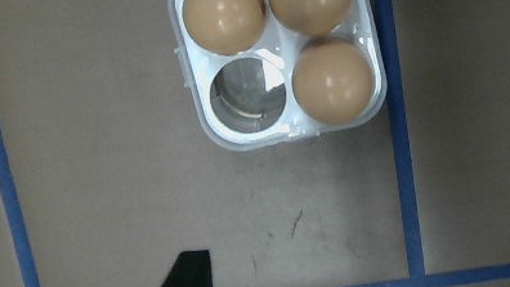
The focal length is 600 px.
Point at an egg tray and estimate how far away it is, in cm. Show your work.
Location: (238, 129)
Opposite edges: (181, 61), (373, 21)
Size in the image = sqrt((373 - 181)**2 + (61 - 21)**2) = 196 px
Physical size ~ 10.2 cm
Distance from the camera = focal length * physical size / size in the image = 600 * 10.2 / 196 = 31.2 cm
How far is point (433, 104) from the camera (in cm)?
35.0
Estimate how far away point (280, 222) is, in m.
0.364
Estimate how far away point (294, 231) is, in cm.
36.5
